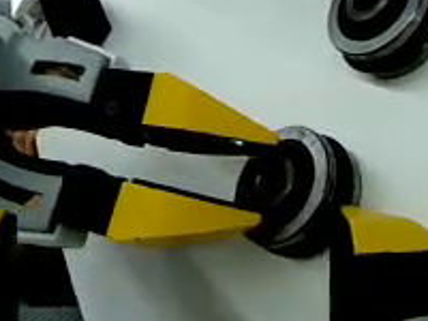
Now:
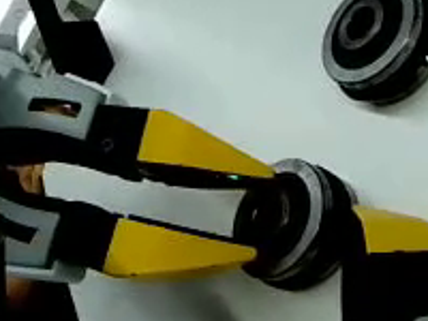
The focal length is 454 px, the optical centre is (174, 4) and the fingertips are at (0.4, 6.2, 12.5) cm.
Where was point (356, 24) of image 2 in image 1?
out of view
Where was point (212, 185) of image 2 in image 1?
[216, 150]
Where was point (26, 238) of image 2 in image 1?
[25, 201]
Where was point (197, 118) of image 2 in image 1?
[202, 83]
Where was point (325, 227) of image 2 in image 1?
[328, 195]
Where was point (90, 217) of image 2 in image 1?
[94, 181]
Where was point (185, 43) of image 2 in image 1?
[184, 12]
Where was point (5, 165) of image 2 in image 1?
[6, 130]
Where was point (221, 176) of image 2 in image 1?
[225, 141]
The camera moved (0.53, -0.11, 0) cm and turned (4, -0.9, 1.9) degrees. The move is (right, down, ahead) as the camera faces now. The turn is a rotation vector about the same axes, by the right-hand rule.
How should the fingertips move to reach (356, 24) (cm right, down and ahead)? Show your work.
Same point in image 1: out of view, so can't triangulate
Estimated depth ≈ 14.4 cm
Right of the camera ≈ 6.1 cm
Down from the camera ≈ 0.7 cm
Offset = (right, down, depth) − fingertips = (6.1, 0.7, 14.4) − (0.4, 6.2, 12.5) = (5.7, -5.5, 1.9) cm
Would the fingertips close on that exact spot? no
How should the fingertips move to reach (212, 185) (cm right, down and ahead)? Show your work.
Same point in image 1: (216, 150)
Lens distortion: large, but it mostly cancels out here
With the camera's turn undone = (216, 150) rotated by (-4, 0.9, -1.9) degrees = (230, 184)
Disparity in x = 230 − 212 = 18 px
Pixels from centre = 230 − 174 = 56 px
Depth = (focal length × move right − pixels from centre × move ahead) ÷ disparity = (454 × 0.53 − 56 × 0) ÷ 18 = (240.62 − 0) ÷ 18 = 240.62 ÷ 18 = 13.4 cm
Right of the camera ≈ 1.2 cm
Down from the camera ≈ 5.6 cm
Offset = (right, down, depth) − fingertips = (1.2, 5.6, 13.4) − (0.4, 6.2, 12.5) = (0.8, -0.6, 0.9) cm
Would the fingertips close on that exact spot? maybe
